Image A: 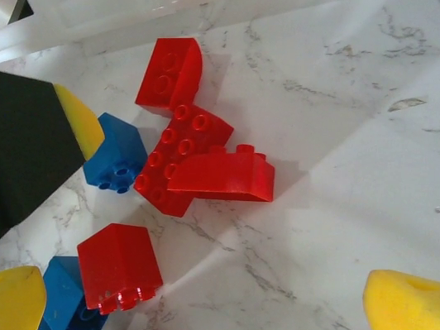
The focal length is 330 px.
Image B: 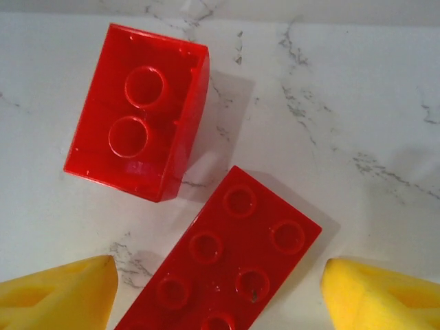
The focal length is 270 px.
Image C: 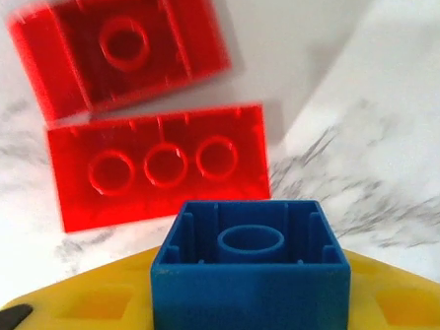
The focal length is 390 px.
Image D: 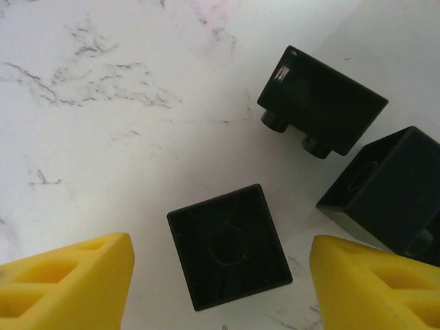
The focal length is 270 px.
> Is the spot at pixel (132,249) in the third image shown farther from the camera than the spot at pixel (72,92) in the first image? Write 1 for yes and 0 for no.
0
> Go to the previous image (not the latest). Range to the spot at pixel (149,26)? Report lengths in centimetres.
11.3 centimetres
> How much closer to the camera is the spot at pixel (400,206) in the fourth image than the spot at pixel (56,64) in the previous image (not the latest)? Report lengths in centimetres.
3.7 centimetres
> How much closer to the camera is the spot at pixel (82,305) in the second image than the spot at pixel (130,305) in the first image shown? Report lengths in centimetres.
11.7 centimetres
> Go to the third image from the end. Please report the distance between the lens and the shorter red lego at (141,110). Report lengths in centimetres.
8.3 centimetres
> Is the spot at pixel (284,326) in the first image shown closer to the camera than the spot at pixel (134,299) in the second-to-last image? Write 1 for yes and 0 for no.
0
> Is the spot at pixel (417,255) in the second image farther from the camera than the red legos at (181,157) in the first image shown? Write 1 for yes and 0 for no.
0
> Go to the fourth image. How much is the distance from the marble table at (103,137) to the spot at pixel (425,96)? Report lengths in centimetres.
13.3 centimetres
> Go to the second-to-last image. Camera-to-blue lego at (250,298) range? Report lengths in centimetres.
6.8 centimetres
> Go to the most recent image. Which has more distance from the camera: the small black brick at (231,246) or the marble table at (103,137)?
the marble table
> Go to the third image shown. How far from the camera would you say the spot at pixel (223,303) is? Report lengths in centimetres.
6.8 centimetres
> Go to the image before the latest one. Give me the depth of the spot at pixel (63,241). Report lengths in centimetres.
13.9 centimetres
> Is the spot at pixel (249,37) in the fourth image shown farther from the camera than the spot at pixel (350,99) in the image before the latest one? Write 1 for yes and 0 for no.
0
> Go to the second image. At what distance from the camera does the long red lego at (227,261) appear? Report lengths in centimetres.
7.6 centimetres
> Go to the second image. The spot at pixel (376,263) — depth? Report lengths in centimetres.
9.2 centimetres
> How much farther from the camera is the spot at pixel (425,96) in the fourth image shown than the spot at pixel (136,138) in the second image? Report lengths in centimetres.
2.3 centimetres
